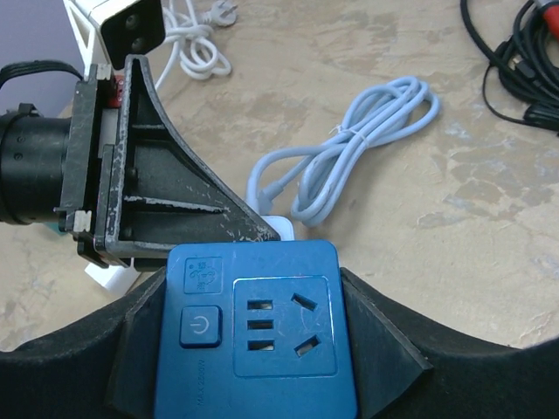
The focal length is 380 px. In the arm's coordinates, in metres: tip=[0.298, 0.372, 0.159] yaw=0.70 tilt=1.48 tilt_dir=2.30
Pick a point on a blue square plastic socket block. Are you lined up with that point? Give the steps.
Blue square plastic socket block: pixel (254, 355)
Going straight down, the gripper lands at: (331, 374)
Offset right in the picture: about 0.013 m (measured parallel to the ground, though from here the point appears left of the landing spot)
Offset up in the picture: about -0.039 m (measured parallel to the ground, though from here the point appears above the landing spot)
Picture right, in the arm's axes = (cos(yaw), sin(yaw)) = (cos(0.70), sin(0.70)) = (0.765, 0.644)
Picture up, in the arm's axes = (-sin(yaw), cos(yaw)) = (-0.644, 0.765)
Move = offset right * picture right + offset up * picture up = 0.013 * (0.765, 0.644) + (-0.039) * (-0.644, 0.765) = (0.035, -0.021) m
New position = tip + move = (0.298, 0.372) + (0.035, -0.021) = (0.333, 0.351) m
Length of the move = sqrt(0.035^2 + (-0.021)^2) = 0.041 m
Lined up (within 0.02 m)? 0.041 >= 0.02, so no
